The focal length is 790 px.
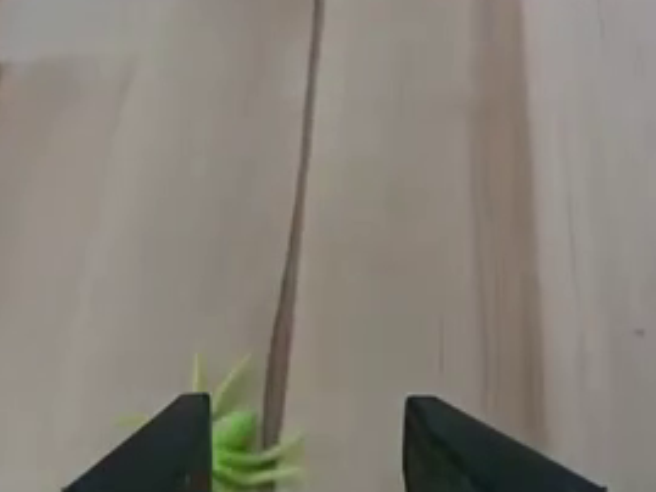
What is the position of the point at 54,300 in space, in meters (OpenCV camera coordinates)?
(-0.055, 0.011, 0.153)

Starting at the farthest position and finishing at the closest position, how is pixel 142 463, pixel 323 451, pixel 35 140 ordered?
pixel 35 140, pixel 323 451, pixel 142 463

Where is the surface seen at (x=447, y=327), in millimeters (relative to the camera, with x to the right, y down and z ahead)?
(20, 15, 141)

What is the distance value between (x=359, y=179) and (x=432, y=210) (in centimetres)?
1.6

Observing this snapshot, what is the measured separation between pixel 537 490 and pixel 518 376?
59 millimetres

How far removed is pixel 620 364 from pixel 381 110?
69 millimetres

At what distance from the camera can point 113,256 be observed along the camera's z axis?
0.157m

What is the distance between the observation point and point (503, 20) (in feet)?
0.585

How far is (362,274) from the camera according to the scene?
0.488 feet

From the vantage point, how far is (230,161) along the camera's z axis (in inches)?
6.54

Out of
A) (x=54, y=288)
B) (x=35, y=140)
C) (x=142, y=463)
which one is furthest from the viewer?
(x=35, y=140)

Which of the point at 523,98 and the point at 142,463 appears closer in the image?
the point at 142,463

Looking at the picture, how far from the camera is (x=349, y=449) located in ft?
0.430

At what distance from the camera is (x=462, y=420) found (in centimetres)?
9.9

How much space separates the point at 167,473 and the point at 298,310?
0.071 m

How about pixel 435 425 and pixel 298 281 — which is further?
pixel 298 281

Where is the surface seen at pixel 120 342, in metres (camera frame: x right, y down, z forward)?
(-0.040, 0.018, 0.146)

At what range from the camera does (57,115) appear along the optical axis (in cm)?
17.9

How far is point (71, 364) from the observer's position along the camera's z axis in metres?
0.145

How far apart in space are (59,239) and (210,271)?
3.5cm

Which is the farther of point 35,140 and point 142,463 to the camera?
point 35,140

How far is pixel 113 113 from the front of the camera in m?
0.178

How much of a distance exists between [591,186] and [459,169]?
0.95 inches
